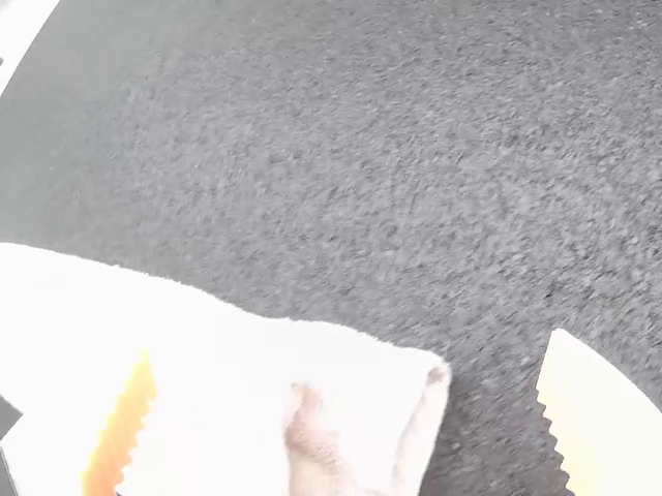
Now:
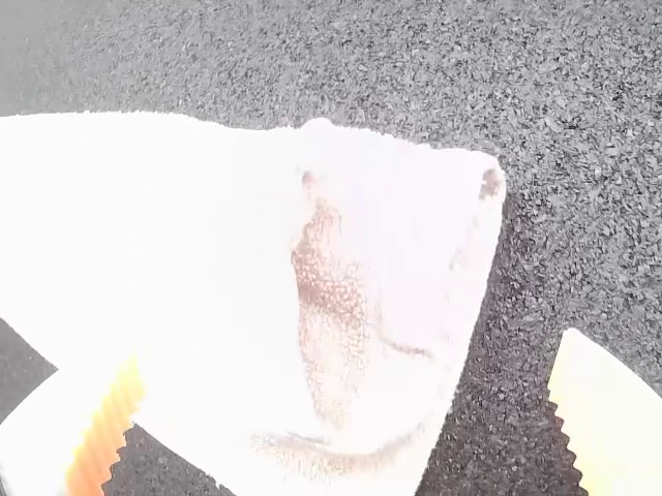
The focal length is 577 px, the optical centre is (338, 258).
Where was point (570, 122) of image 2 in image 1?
[507, 316]
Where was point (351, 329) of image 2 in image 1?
[332, 474]
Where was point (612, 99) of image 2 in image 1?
[544, 294]
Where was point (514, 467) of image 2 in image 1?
out of view
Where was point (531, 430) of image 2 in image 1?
out of view
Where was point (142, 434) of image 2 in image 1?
out of view
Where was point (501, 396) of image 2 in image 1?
out of view
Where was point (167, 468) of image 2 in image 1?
out of view
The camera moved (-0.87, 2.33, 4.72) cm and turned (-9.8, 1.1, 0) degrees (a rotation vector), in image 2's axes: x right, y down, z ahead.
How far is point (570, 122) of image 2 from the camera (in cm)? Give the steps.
Match in image 1: (507, 316)
Lens distortion: too large to triangulate
Depth by eye: about 13.3 cm
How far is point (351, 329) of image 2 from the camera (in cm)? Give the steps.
Match in image 1: (332, 474)
Lens distortion: too large to triangulate
Depth by eye: about 14.7 cm
